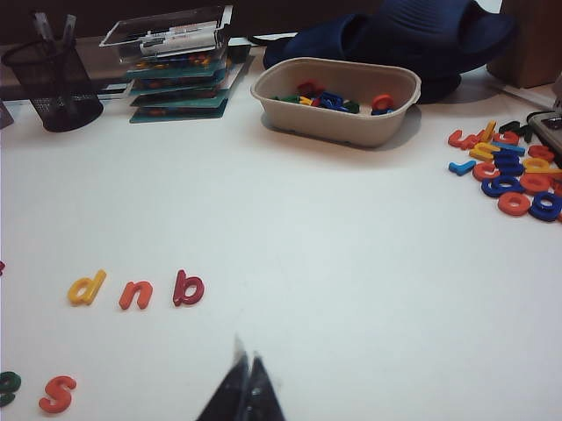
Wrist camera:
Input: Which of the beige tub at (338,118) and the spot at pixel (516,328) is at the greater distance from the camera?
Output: The beige tub at (338,118) is the more distant one.
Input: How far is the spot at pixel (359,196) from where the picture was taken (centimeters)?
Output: Estimated at 38.6 centimeters.
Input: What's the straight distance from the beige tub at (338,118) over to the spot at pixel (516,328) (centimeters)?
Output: It comes to 25.1 centimeters.
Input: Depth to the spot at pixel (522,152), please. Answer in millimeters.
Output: Looks like 399 millimeters.
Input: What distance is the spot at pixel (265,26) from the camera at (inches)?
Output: Around 26.0 inches.
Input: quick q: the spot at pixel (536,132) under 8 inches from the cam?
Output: no
